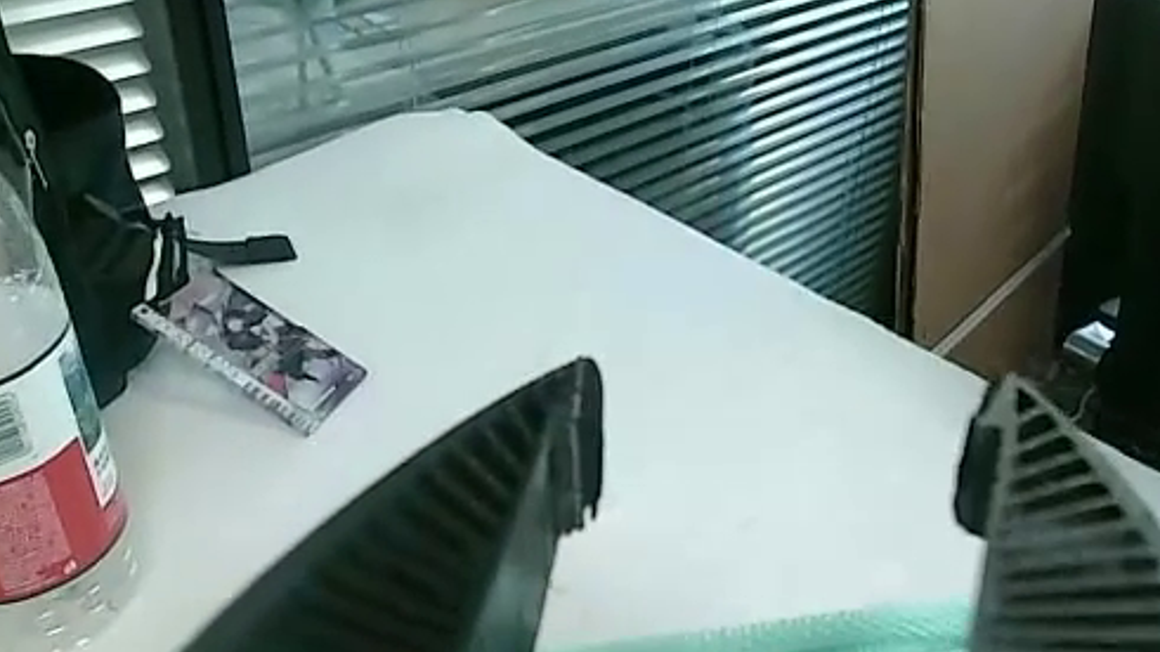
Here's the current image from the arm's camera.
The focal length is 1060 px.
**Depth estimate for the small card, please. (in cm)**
Approx. 49.0 centimeters

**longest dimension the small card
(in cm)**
Approx. 9.0 centimeters

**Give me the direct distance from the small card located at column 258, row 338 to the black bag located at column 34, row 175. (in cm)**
Approx. 12.4 centimeters

